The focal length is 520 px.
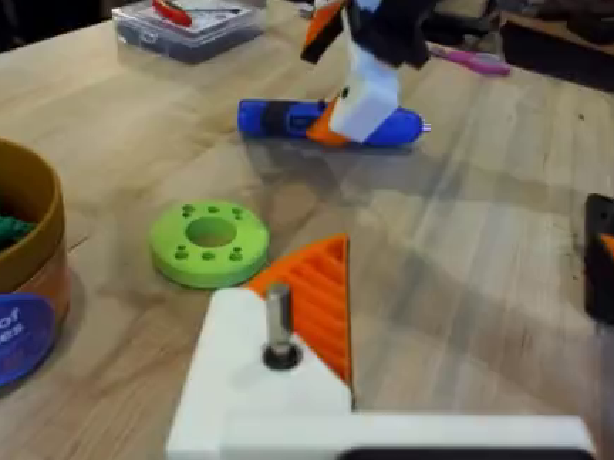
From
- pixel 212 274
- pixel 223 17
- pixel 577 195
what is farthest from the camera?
pixel 223 17

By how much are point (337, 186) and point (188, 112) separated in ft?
0.675

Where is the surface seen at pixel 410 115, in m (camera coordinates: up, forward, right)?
(0.127, 0.569, 0.115)

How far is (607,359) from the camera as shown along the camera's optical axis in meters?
0.371

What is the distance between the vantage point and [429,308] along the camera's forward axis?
0.393 meters

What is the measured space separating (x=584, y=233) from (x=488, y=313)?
0.180 metres

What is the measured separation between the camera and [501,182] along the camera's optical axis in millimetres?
560

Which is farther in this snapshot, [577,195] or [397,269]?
[577,195]

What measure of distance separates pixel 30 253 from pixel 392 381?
22.2cm

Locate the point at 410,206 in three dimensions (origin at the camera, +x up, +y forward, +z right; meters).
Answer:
(0.023, 0.500, 0.101)

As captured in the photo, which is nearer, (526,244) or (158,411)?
(158,411)

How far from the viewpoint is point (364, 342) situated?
35.9 cm

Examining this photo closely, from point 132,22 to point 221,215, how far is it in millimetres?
429

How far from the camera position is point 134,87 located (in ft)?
2.067

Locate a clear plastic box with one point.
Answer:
[191, 22]

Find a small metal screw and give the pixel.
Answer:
(277, 324)

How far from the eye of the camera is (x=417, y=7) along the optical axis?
1.220 feet

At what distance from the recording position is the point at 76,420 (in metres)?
0.294

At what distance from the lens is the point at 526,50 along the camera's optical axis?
171.5cm
